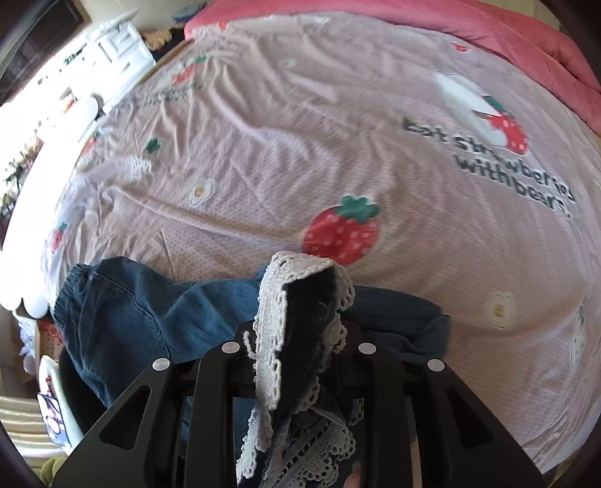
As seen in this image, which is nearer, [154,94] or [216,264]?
[216,264]

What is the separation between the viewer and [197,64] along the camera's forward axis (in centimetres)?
35.6

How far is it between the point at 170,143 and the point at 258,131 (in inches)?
5.49

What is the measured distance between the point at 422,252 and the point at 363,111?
16.3cm

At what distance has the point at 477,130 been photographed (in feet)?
0.59

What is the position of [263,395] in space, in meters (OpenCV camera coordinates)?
(-0.012, 0.048, 0.063)

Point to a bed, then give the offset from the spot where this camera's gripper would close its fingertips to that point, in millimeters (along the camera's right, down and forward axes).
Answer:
(338, 149), offset (36, -128, 73)

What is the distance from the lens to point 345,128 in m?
0.21

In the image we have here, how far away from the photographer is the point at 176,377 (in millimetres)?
64

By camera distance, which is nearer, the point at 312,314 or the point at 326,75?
the point at 312,314

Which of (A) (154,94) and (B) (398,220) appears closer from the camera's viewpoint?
(B) (398,220)

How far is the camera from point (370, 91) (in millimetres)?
222

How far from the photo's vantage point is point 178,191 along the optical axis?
0.23 meters

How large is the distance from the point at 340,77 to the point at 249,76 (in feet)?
0.47

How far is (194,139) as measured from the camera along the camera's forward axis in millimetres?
253

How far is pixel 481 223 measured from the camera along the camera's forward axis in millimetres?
154

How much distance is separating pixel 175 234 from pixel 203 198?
4.6 cm

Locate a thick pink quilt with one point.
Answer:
[416, 14]

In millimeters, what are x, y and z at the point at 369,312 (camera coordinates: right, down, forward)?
(43, 40, 131)
